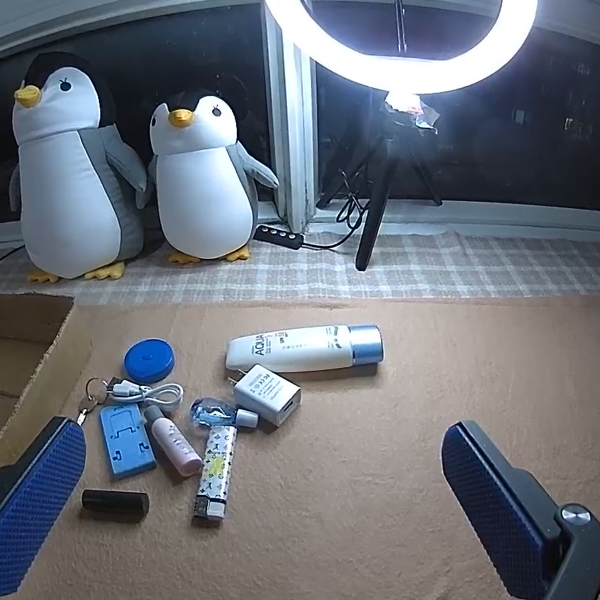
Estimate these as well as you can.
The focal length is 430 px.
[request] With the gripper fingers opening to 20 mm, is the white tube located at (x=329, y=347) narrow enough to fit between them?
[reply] No.
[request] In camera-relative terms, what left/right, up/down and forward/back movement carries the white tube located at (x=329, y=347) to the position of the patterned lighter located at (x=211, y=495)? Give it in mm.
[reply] 97 mm to the left, 101 mm down, 87 mm back.
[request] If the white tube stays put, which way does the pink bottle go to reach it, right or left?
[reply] Right.
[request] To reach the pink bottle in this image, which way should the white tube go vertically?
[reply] Down.
